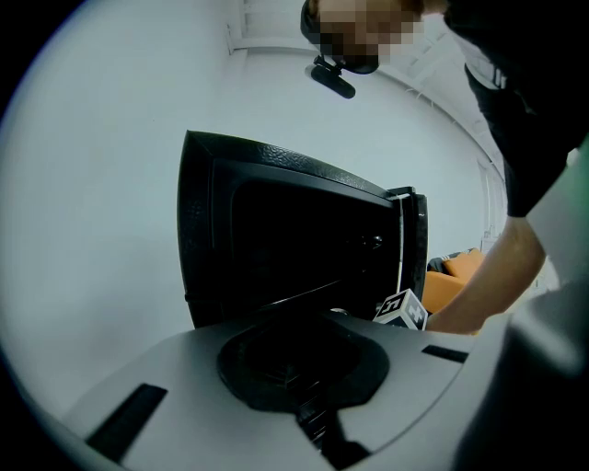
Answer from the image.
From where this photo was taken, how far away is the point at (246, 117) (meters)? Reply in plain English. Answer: The point at (246, 117) appears at a camera distance of 0.76 m.
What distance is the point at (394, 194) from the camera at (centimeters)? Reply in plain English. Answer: The point at (394, 194) is at a depth of 25 cm.
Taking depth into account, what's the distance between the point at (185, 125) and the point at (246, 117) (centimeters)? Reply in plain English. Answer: The actual distance between the point at (185, 125) and the point at (246, 117) is close to 45 cm.
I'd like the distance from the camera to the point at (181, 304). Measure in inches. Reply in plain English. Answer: In this image, the depth of the point at (181, 304) is roughly 19 in.
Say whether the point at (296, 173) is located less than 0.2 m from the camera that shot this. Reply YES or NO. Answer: YES
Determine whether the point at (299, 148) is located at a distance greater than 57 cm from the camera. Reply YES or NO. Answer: YES
